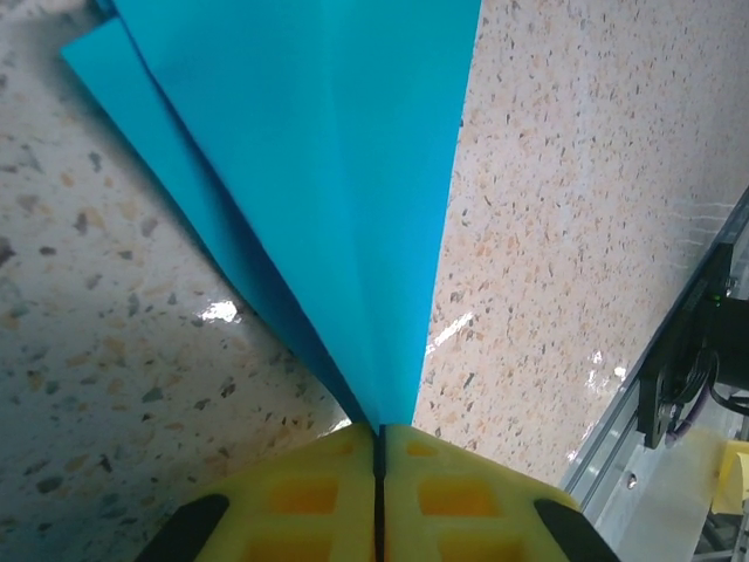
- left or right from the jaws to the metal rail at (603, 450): right
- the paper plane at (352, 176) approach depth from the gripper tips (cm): 1.6
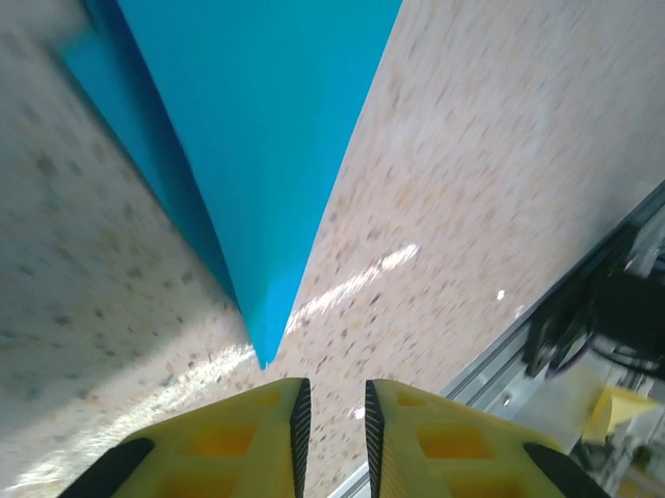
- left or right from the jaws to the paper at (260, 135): left
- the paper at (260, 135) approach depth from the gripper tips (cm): 3.2
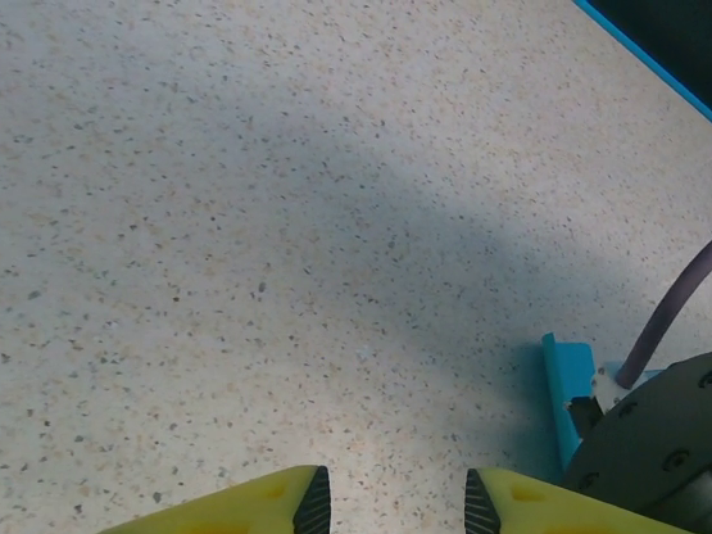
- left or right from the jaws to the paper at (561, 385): right
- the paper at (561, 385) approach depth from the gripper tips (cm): 18.9
